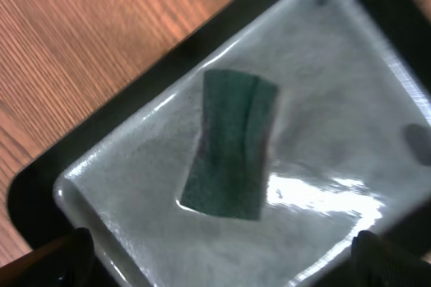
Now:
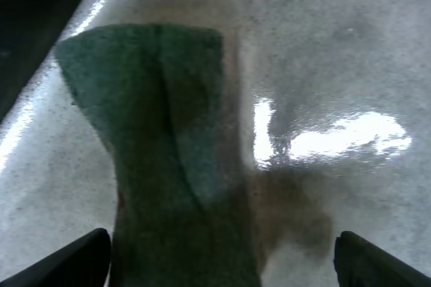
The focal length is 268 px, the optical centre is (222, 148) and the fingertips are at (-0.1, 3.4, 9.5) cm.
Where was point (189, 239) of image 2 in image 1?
[235, 173]
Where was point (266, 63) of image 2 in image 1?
[291, 104]
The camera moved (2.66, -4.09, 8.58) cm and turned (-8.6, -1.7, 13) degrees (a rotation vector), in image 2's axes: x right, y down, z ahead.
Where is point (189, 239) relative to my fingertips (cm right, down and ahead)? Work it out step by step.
In image 1: (235, 173)
Lens distortion: small
Corrected for the turn = (235, 173) rotated by (8.6, 1.7, -13) degrees = (244, 129)
Parallax in y = 129 - 239 = -110 px
Pixels from centre = 129 - 148 = -19 px
Depth = (focal length * move down - pixels from centre * move ahead) / parallax = (268 * (-4.09) - (-19) * 8.58) / (-110) = (-1096.12 - (-163.02)) / (-110) = -933.1 / (-110) = 8.5 cm
Right of the camera = (x - centre x) * depth / focal length = (189 - 222) * 8.5 / 268 = -1.0 cm
Down from the camera = (y - centre y) * depth / focal length = (239 - 148) * 8.5 / 268 = 2.9 cm
Offset = (right, down, depth) - fingertips = (-1.0, 2.9, 8.5) - (-0.1, 3.4, 9.5) = (-0.9, -0.5, -1.0) cm
Between the fingers? yes
